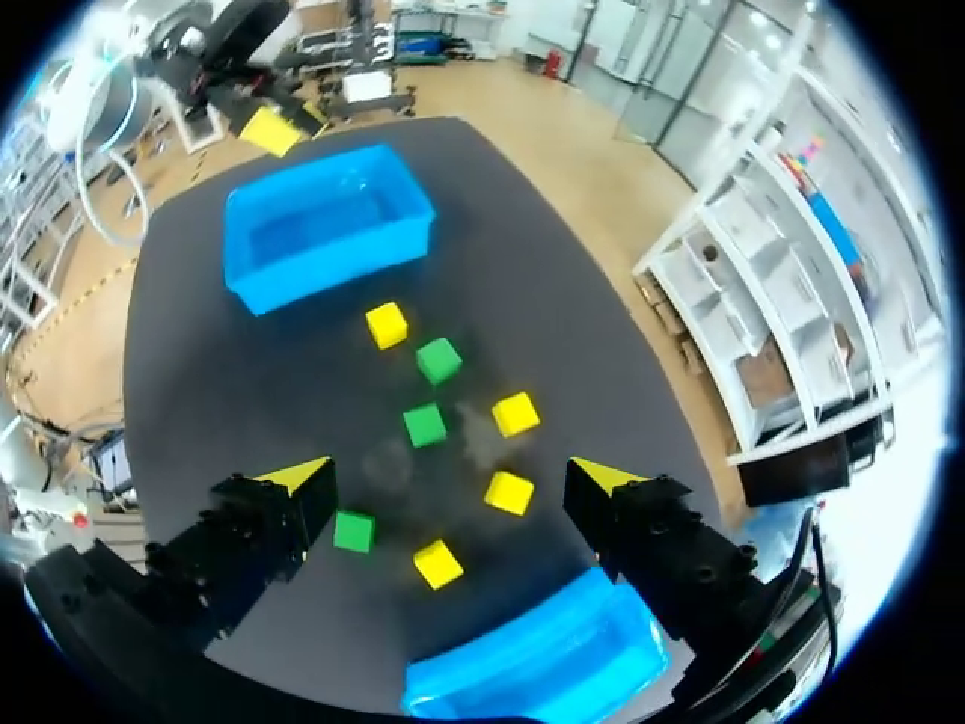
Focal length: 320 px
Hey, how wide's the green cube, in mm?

32 mm

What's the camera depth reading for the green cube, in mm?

263 mm

